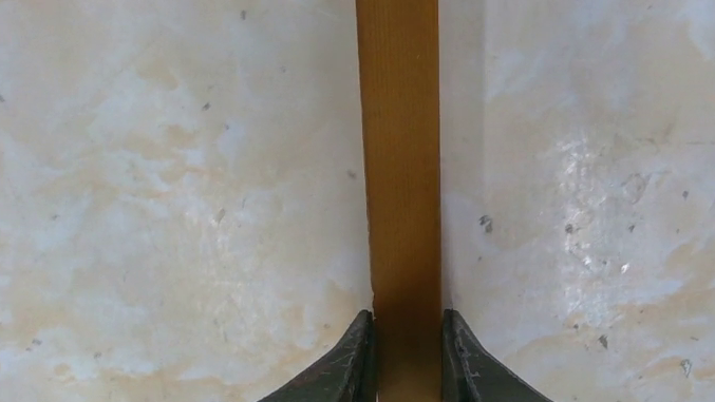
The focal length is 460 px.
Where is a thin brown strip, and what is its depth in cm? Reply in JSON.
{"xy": [396, 21], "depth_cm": 12.4}
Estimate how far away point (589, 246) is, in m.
0.143
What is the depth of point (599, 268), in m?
0.145
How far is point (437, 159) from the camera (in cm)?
13.4
